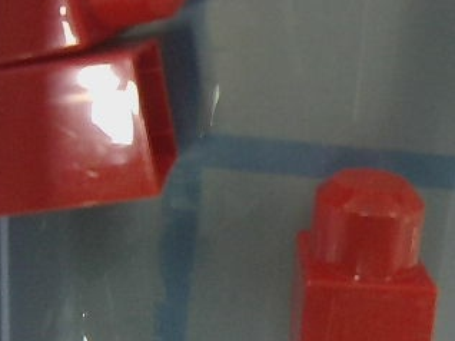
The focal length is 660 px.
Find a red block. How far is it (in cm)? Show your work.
Pixel: (362, 310)
Opposite edges: (298, 296), (437, 300)
Span in the image = √((437 − 298)² + (300 − 296)²) = 139 px
True span ≈ 3.2 cm
Distance from the camera = focal length × true span / span in the image = 660 × 3.2 / 139 = 15.2 cm
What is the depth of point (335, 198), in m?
0.157
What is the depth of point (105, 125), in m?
0.136
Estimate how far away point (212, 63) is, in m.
0.173
